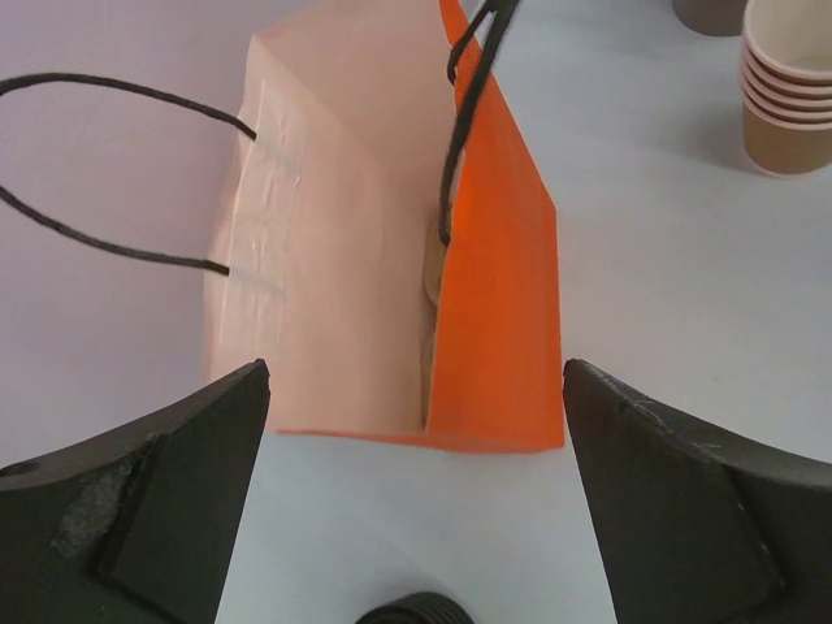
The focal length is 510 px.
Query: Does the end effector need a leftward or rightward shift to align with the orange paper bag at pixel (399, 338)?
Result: It's left for the orange paper bag at pixel (399, 338).
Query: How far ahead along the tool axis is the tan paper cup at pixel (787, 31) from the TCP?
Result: 26 cm or so.
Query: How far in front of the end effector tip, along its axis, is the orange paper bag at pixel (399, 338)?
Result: That'd be 17 cm.
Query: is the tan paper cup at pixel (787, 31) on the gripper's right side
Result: yes
